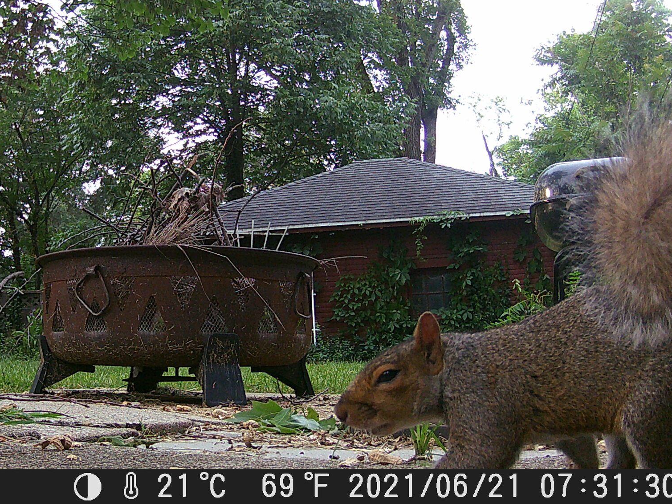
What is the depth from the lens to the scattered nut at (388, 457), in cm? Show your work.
Opposite edges: (368, 457), (404, 461)
Physical size across the view ≈ 14.1 cm
Size in pixels = sqrt((404 - 368)^2 + (461 - 457)^2) = 36 px
Focal length ≈ 840 px
Distance = focal length * physical size / size in pixels = 840 * 14.1 / 36 = 329.0 cm
